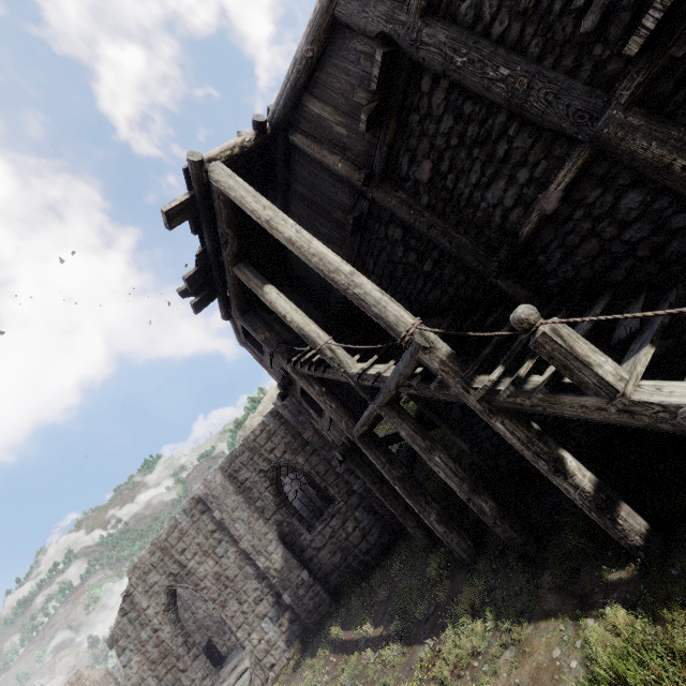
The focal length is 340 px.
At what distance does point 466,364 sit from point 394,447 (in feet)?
59.0

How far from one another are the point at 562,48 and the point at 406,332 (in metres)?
3.67

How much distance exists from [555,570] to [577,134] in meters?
5.94

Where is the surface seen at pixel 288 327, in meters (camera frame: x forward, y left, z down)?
(12.83, 2.02, -0.58)

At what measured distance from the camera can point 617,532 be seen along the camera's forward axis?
419cm

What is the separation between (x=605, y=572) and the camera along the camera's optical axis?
4.42 metres

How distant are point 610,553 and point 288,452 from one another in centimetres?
1244

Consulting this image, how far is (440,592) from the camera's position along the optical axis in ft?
27.6

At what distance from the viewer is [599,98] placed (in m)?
3.77

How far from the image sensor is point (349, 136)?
6562 mm

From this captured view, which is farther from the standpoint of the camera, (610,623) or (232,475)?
(232,475)

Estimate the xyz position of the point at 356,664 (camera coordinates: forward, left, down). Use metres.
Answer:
(9.65, -0.38, 9.03)

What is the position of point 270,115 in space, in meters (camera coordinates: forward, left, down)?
(7.48, 1.58, -4.97)

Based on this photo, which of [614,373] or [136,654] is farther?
[136,654]

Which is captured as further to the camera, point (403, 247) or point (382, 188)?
point (403, 247)

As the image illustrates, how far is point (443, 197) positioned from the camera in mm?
5910

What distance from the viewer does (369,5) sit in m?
4.93

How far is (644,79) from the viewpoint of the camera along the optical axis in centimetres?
345

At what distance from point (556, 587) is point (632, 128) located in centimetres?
601

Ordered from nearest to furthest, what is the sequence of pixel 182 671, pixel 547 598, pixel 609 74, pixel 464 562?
pixel 609 74 < pixel 547 598 < pixel 464 562 < pixel 182 671

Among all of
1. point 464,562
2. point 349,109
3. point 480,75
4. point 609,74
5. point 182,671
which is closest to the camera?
point 609,74

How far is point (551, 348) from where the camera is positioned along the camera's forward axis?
3.54m

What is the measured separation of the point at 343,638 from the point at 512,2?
15557mm
